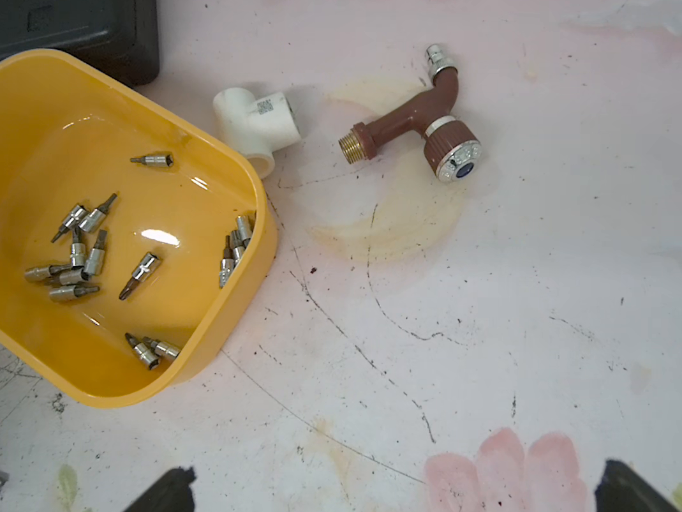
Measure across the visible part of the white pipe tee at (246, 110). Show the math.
Physical size ≈ 6.1 cm
Endpoints: (224, 89), (284, 147)
Size in the image = sqrt((284 - 224)^2 + (147 - 89)^2) = 83 px
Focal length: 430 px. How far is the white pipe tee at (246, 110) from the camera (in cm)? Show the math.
Distance = focal length * physical size / size in the image = 430 * 6.1 / 83 = 31.6 cm
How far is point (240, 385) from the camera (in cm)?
30.4
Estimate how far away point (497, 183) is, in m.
0.332
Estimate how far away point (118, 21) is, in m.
0.321
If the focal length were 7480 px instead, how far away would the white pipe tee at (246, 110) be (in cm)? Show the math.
Distance = focal length * physical size / size in the image = 7480 * 6.1 / 83 = 549.7 cm
